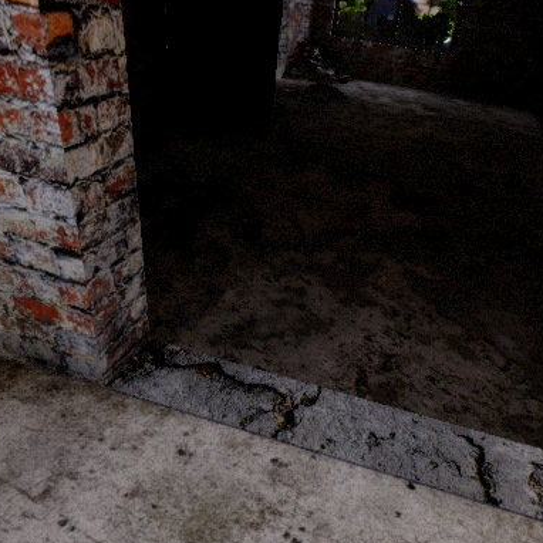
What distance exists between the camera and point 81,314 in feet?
4.75

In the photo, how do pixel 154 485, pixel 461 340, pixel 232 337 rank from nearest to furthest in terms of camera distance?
pixel 154 485 < pixel 232 337 < pixel 461 340

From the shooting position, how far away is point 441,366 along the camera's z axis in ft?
5.99

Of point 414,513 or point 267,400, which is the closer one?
point 414,513

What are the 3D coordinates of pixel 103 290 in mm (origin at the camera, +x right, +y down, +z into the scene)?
(-524, 71, 1468)

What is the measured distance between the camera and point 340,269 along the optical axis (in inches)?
98.8

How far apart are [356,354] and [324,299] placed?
1.42ft

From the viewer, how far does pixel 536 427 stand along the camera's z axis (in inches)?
61.1

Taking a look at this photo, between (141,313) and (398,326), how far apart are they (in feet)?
3.71

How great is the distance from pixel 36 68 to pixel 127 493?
108 cm

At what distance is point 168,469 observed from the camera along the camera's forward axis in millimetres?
1302

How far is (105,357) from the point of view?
1.55 meters

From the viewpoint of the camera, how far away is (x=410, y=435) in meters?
1.47

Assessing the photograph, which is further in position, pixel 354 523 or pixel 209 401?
pixel 209 401

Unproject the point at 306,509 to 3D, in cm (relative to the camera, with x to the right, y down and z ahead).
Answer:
(10, 68, 121)

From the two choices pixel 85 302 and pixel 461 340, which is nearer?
pixel 85 302

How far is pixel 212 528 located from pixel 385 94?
8.95 m

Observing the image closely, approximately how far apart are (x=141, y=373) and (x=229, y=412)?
0.37m

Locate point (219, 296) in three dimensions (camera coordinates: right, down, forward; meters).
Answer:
(-0.24, 0.13, 2.16)

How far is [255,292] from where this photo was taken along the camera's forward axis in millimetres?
2218

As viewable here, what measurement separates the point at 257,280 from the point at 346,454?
112 cm

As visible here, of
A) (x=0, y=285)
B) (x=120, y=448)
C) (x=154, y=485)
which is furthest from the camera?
(x=0, y=285)

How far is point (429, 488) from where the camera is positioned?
1301 mm
